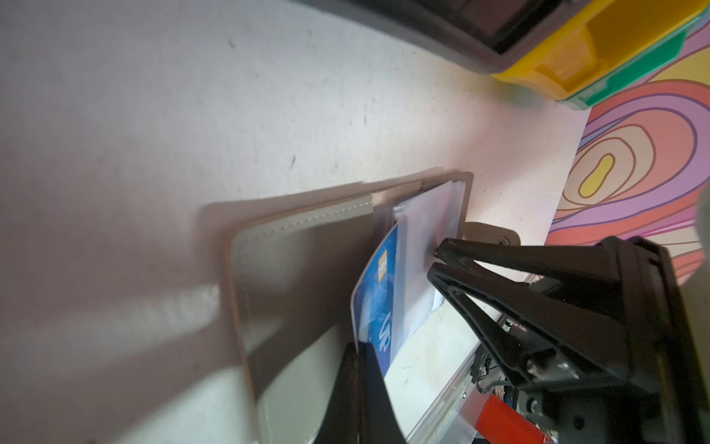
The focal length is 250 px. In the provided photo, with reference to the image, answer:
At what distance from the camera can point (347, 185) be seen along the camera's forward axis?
0.097 m

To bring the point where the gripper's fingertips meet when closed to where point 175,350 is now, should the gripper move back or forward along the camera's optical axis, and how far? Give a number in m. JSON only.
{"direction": "back", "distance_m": 0.021}

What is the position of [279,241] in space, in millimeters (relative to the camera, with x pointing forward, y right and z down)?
(84, -26, 7)

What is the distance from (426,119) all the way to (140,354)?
0.131 m

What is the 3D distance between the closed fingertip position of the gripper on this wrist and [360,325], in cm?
1.3

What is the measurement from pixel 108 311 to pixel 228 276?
27mm

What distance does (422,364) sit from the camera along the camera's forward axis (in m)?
0.232

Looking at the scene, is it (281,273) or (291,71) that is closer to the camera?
(291,71)

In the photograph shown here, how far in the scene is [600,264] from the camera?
0.122 m

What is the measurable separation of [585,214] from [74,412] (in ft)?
2.623

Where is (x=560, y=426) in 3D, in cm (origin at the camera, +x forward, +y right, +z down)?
(12.6, 10.4, 9.9)

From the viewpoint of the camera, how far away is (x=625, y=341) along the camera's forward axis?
99 mm

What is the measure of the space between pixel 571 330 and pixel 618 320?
0.021 m

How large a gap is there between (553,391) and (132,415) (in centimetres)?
18.0

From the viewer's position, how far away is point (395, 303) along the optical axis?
0.129 metres

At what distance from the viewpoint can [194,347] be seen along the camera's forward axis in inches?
3.01

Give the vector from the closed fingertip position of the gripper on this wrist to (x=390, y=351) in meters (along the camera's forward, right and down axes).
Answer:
(0.042, 0.020, 0.017)

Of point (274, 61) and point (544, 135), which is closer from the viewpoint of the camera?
point (274, 61)

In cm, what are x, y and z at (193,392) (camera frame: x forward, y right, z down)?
(8.1, -5.3, 5.3)

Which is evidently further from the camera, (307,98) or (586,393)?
(586,393)

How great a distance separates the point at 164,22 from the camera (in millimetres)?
49

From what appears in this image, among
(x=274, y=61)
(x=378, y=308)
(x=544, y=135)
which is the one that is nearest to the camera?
(x=274, y=61)

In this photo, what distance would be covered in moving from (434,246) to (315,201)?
3.77 inches

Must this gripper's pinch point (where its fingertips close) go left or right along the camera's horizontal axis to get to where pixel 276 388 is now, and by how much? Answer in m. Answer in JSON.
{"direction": "left", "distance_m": 0.032}

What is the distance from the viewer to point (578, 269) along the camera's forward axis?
0.401ft

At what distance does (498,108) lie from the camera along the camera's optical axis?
17.7cm

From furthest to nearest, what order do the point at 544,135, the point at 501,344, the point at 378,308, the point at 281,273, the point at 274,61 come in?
the point at 544,135 > the point at 501,344 > the point at 378,308 > the point at 281,273 > the point at 274,61
